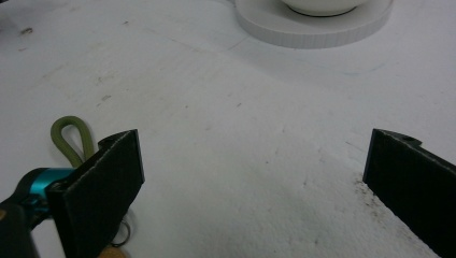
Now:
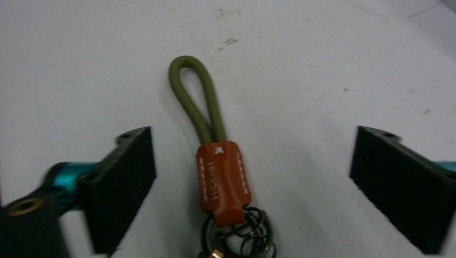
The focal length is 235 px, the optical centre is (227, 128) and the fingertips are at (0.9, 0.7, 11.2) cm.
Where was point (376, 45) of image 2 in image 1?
[208, 72]
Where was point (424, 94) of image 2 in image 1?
[238, 94]
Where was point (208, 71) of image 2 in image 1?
[86, 123]
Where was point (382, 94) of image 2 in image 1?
[210, 102]
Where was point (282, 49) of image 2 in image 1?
[142, 93]
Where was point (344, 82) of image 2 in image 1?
[185, 101]
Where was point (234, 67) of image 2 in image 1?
[108, 114]
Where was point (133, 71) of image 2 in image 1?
[28, 139]
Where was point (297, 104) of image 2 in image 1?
[152, 126]
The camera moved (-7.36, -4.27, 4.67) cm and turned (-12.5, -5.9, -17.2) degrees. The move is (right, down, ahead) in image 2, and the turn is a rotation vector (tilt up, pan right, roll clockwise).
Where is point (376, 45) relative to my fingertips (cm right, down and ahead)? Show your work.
Same point in image 1: (208, 72)
Lens distortion: small
Without the rotation = (208, 72) rotated by (12.5, 5.9, 17.2) degrees = (258, 15)
Parallax in x = 258 - 376 = -118 px
Pixels from centre = 258 - 227 = 31 px
Depth = (focal length · move right - pixels from centre · move ahead) / parallax = (235 · (-7.36) - 31 · 4.67) / (-118) = (-1729.6 - 144.77) / (-118) = -1874.37 / (-118) = 15.9 cm
Right of the camera = (x - centre x) · depth / focal length = (376 - 227) · 15.9 / 235 = 10.1 cm
Down from the camera = (y - centre y) · depth / focal length = (45 - 128) · 15.9 / 235 = -5.6 cm
Offset = (right, down, depth) - fingertips = (10.1, -5.6, 15.9) - (0.9, 0.7, 11.2) = (9.2, -6.3, 4.7) cm
Between the fingers? no
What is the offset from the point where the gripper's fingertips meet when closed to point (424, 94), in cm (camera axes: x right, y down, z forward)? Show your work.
Same point in image 1: (238, 94)
Lens distortion: small
Without the rotation = (238, 94) rotated by (12.5, 5.9, 17.2) degrees = (282, 48)
Parallax in x = 282 - 424 = -142 px
Pixels from centre = 282 - 227 = 55 px
Depth = (focal length · move right - pixels from centre · move ahead) / parallax = (235 · (-7.36) - 55 · 4.67) / (-142) = (-1729.6 - 256.85) / (-142) = -1986.45 / (-142) = 14.0 cm
Right of the camera ≈ 11.9 cm
Down from the camera ≈ -2.1 cm
Offset = (right, down, depth) - fingertips = (11.9, -2.1, 14.0) - (0.9, 0.7, 11.2) = (11.0, -2.8, 2.8) cm
Between the fingers? no
